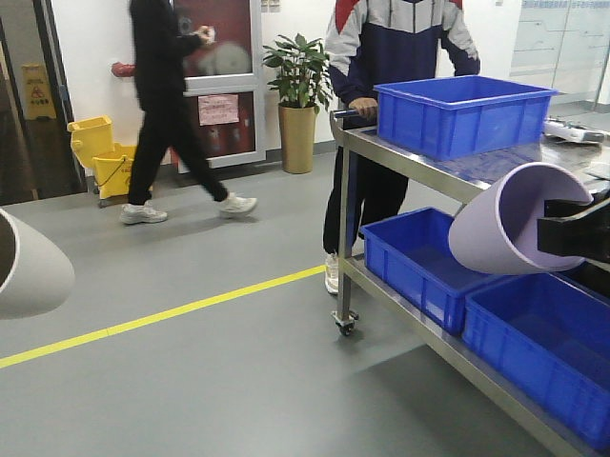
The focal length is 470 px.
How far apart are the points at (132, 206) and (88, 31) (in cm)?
117.2
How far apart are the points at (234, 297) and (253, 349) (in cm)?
34.2
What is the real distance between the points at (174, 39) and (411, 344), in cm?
200.4
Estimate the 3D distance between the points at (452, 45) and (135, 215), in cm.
206.8
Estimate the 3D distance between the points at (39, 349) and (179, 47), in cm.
166.5
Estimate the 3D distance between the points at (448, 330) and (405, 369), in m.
0.455
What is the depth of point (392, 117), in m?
1.509
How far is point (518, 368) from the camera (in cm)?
121.8
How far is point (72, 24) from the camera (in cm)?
302.4
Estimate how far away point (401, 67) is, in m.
1.869
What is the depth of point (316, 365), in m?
1.860
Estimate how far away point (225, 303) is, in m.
2.170
